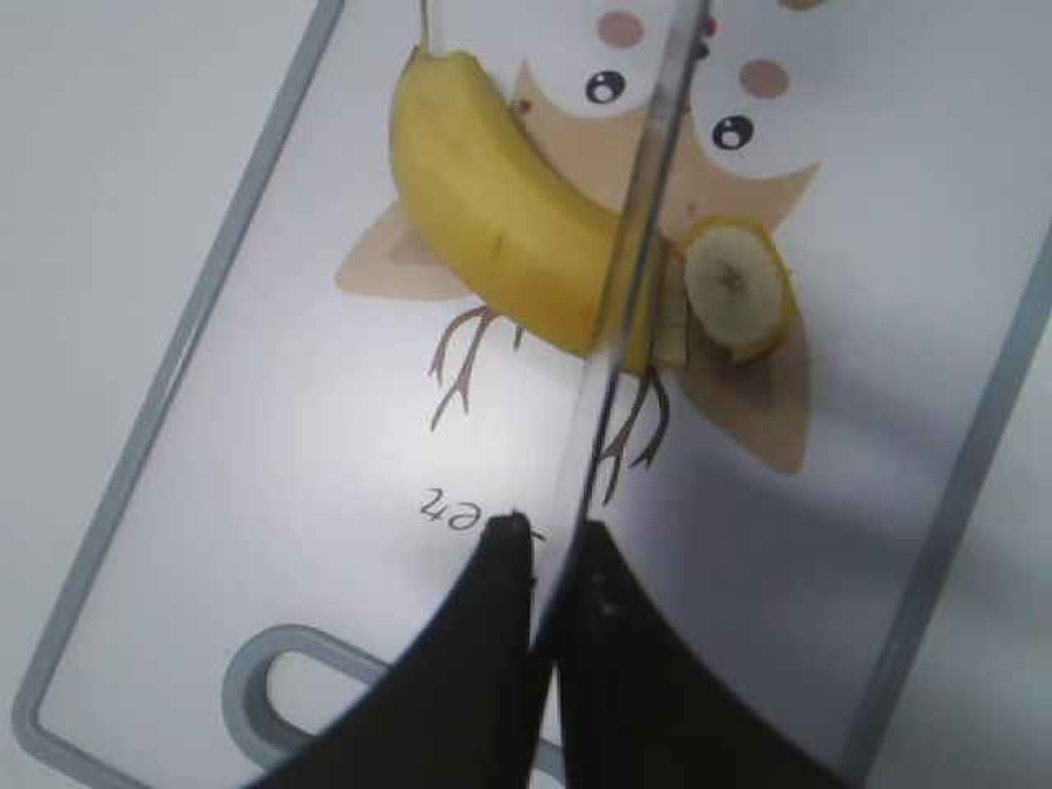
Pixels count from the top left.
Jaw opening for the banana near (x=735, y=278)? A rough figure will do.
=> Around 1 in, I'd say.
